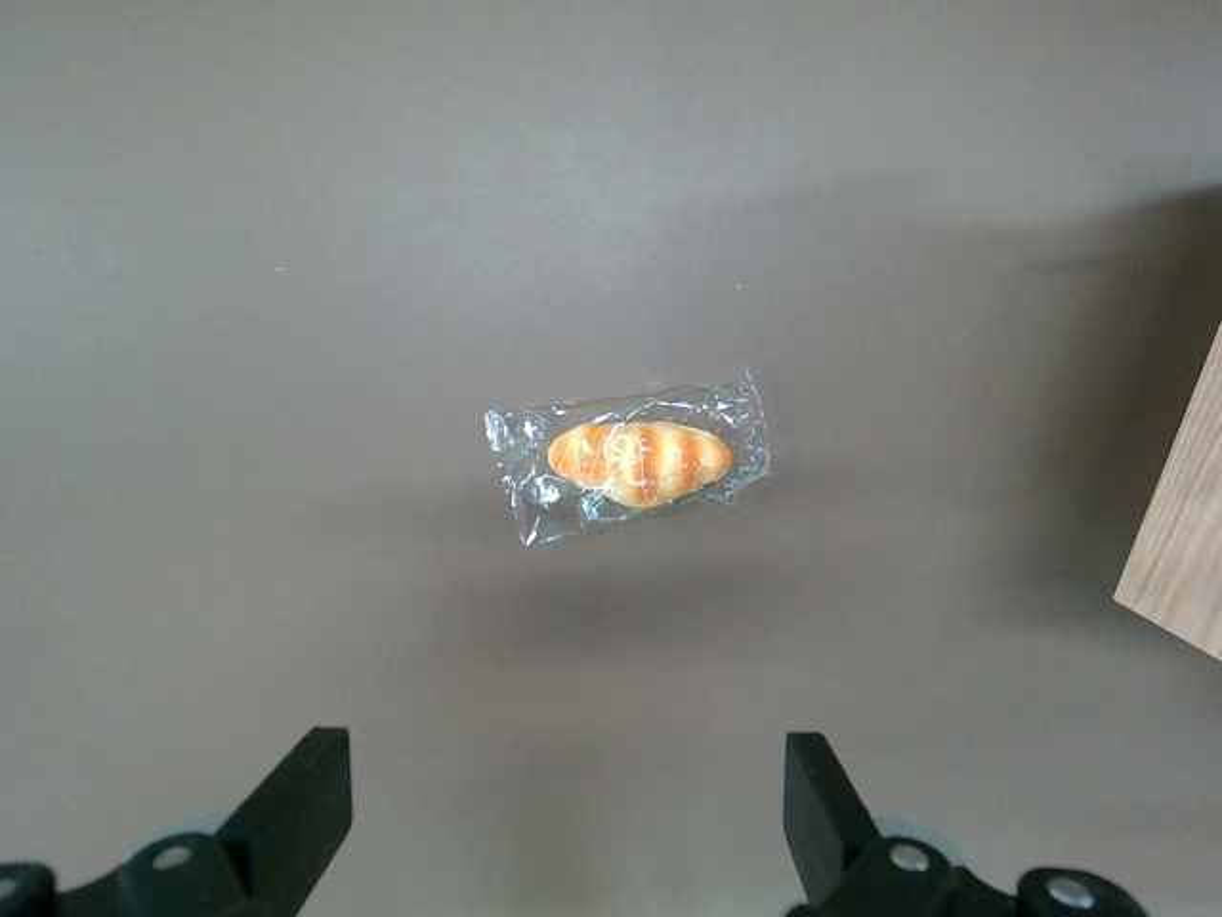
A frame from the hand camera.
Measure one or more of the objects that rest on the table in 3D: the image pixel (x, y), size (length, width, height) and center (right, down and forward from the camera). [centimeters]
1. plastic wrapped bread: [568, 469]; [20.0, 10.0, 4.2]; [1.6, 0.1, 53.8] cm

